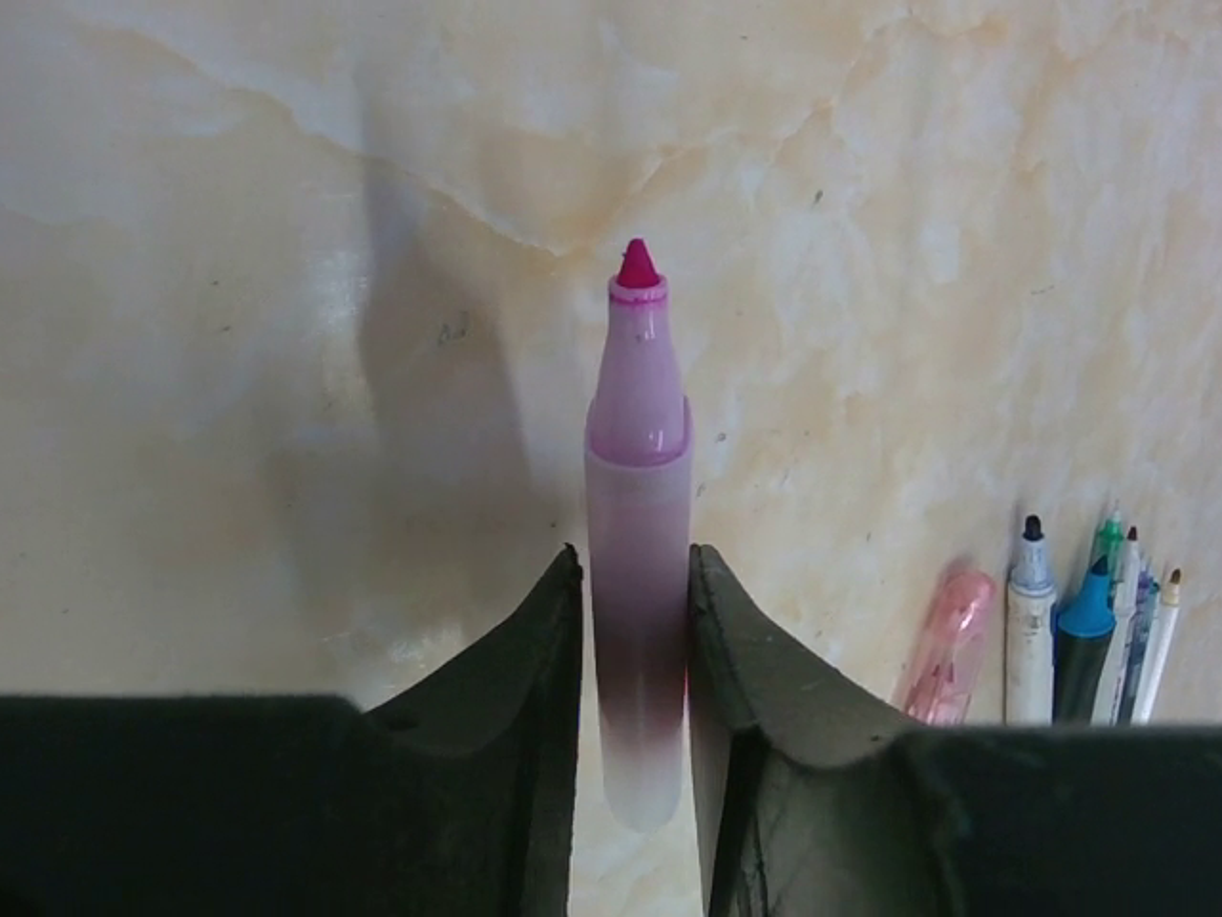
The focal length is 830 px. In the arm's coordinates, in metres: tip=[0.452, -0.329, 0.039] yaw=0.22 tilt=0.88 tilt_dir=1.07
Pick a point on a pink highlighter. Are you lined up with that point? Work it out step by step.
Pink highlighter: pixel (640, 421)
Going straight down, the gripper lands at: (589, 541)
Error right in the image ≈ -0.024 m (measured in the arm's xy plane; from this camera angle, the point appears right of the landing spot)
Error up in the image ≈ 0.035 m
Image right, in the arm's axes = (cos(yaw), sin(yaw)) = (cos(0.22), sin(0.22)) = (0.976, 0.218)
Image up, in the arm's axes = (-sin(yaw), cos(yaw)) = (-0.218, 0.976)
Move = error right × image right + error up × image up = -0.024 × (0.976, 0.218) + 0.035 × (-0.218, 0.976) = (-0.031, 0.029) m
New position = tip + move = (0.452, -0.329) + (-0.031, 0.029) = (0.421, -0.300) m
Length of the move = √((-0.031)² + 0.029²) = 0.042 m
Lined up (within 0.02 m)? 0.042 ≥ 0.02, so no
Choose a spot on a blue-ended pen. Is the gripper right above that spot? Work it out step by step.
Blue-ended pen: pixel (1083, 635)
Going straight down, the gripper lands at: (589, 541)
Error right in the image ≈ 0.207 m
Error up in the image ≈ -0.080 m
Image right, in the arm's axes = (cos(yaw), sin(yaw)) = (cos(0.22), sin(0.22)) = (0.976, 0.218)
Image up, in the arm's axes = (-sin(yaw), cos(yaw)) = (-0.218, 0.976)
Move = error right × image right + error up × image up = 0.207 × (0.976, 0.218) + (-0.080) × (-0.218, 0.976) = (0.219, -0.033) m
New position = tip + move = (0.452, -0.329) + (0.219, -0.033) = (0.671, -0.362) m
Length of the move = √(0.219² + (-0.033)²) = 0.221 m
Lined up (within 0.02 m)? 0.221 ≥ 0.02, so no
